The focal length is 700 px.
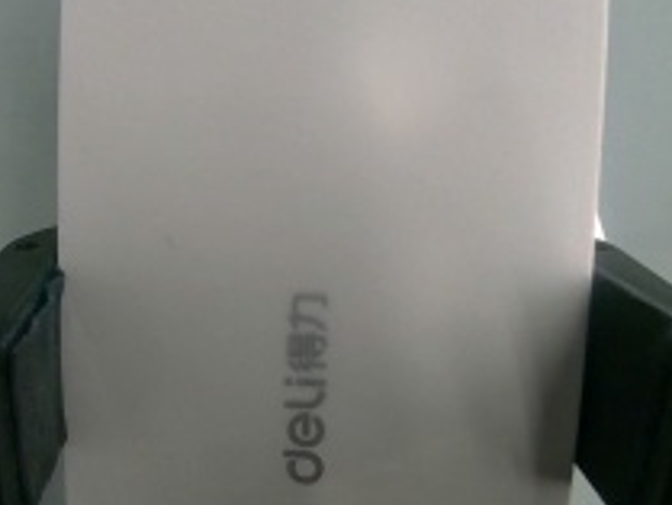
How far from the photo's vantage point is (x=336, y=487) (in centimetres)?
8.8

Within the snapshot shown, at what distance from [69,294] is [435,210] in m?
0.046

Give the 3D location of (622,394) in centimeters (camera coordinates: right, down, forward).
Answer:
(3.2, 1.6, 8.5)

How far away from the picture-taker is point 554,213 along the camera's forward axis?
0.086 m

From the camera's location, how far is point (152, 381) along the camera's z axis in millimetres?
85

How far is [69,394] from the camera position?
8.5 centimetres

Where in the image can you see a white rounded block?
(332, 239)

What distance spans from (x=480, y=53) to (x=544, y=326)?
1.31 inches

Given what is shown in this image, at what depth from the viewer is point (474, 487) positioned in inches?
3.51

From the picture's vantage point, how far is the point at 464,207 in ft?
0.279

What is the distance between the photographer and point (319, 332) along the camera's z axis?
0.085 meters

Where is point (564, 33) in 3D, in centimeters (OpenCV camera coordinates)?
(2.6, -2.5, 8.4)

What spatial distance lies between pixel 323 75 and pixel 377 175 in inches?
0.53

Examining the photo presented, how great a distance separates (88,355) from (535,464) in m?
0.057

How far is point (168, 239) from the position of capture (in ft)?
0.272
